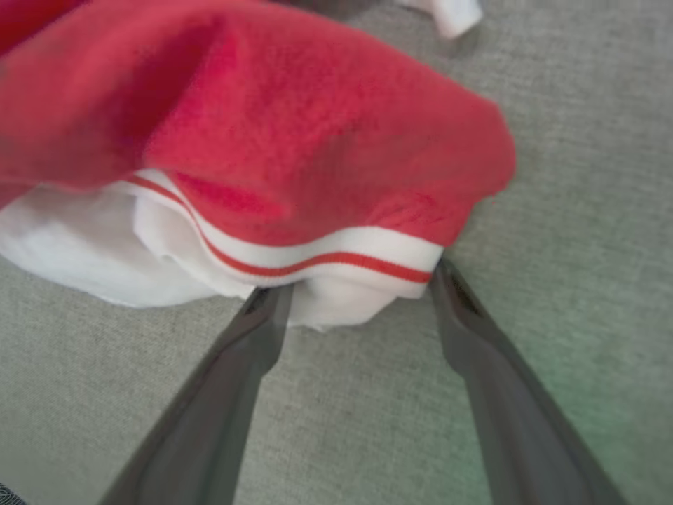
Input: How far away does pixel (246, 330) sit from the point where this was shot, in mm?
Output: Approx. 82 millimeters
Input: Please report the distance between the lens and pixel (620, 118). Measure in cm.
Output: Approx. 7.9 centimeters
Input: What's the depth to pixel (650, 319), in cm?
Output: Approx. 8.0 centimeters
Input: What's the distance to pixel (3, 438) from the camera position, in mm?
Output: Approx. 162 millimeters
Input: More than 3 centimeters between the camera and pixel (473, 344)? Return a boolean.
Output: True
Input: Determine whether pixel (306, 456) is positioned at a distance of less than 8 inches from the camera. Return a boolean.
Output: True
